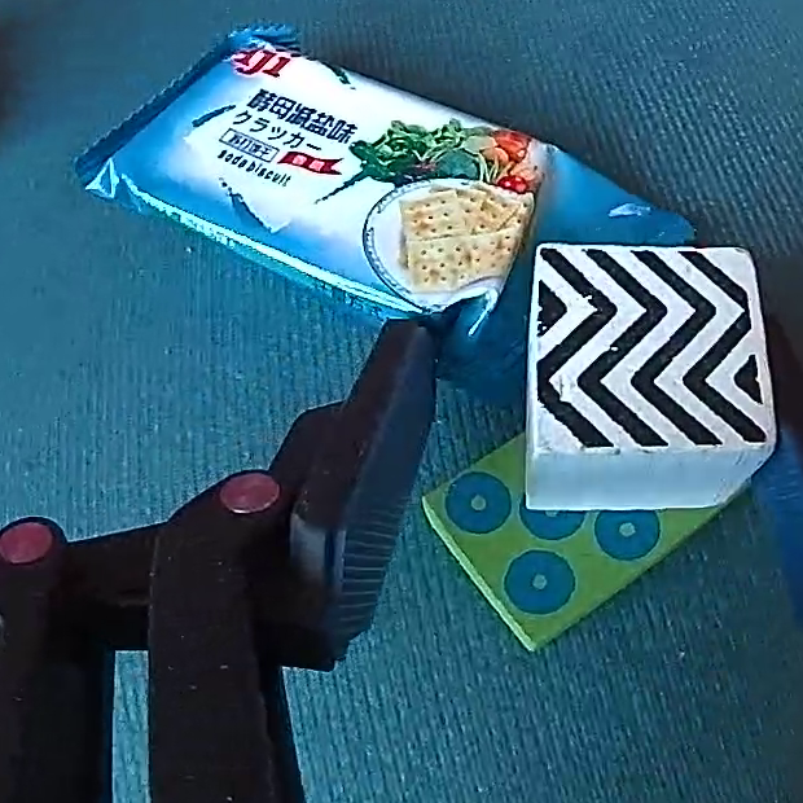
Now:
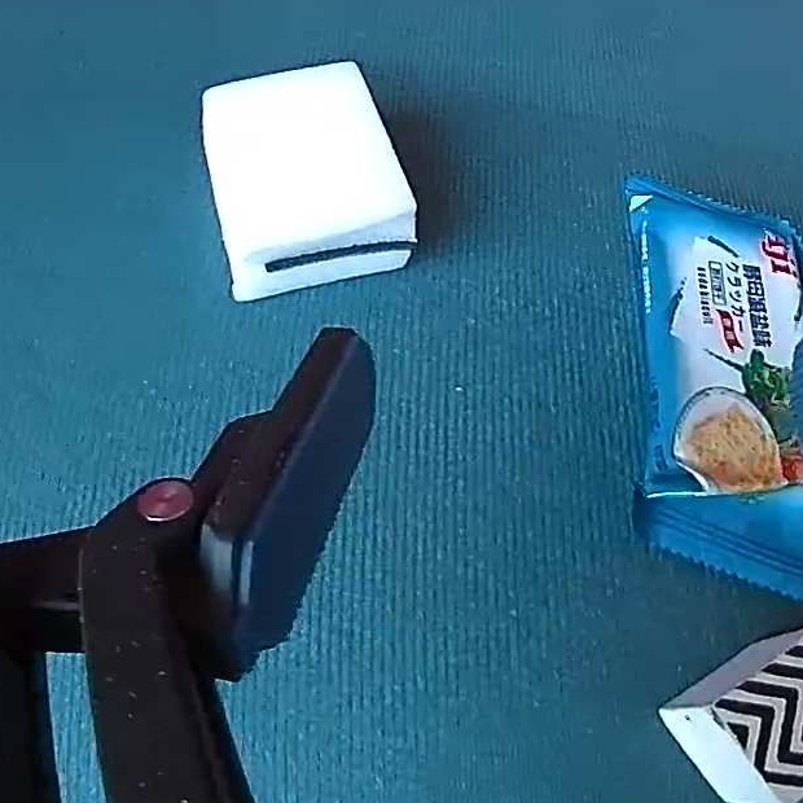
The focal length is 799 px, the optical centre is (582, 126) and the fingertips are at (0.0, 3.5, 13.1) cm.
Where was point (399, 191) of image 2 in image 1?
out of view
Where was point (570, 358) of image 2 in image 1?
[86, 223]
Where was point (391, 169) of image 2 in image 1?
out of view
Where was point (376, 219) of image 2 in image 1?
out of view
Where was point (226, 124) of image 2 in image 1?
out of view
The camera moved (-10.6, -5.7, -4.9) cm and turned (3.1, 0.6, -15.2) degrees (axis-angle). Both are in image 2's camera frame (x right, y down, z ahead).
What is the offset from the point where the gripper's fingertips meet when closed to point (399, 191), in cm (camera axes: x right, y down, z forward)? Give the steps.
In image 1: out of view, so can't triangulate
Depth: about 18.1 cm
Right of the camera = (x - centre x) * depth / focal length = (399 - 582) * 18.1 / 799 = -4.1 cm
Down from the camera = (y - centre y) * depth / focal length = (191 - 126) * 18.1 / 799 = 1.5 cm
From the fingertips = (right, down, depth) - fingertips = (-4.1, 1.5, 18.1) - (0.0, 3.5, 13.1) = (-4.1, -2.0, 5.0) cm
Between the fingers? no
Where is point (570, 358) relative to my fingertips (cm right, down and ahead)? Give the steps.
In image 1: (86, 223)
Lens distortion: too large to triangulate
Depth: about 19.2 cm
Right of the camera = (x - centre x) * depth / focal length = (570 - 582) * 19.2 / 799 = -0.3 cm
Down from the camera = (y - centre y) * depth / focal length = (358 - 126) * 19.2 / 799 = 5.6 cm
From the fingertips = (right, down, depth) - fingertips = (-0.3, 5.6, 19.2) - (0.0, 3.5, 13.1) = (-0.3, 2.1, 6.1) cm
Between the fingers? no
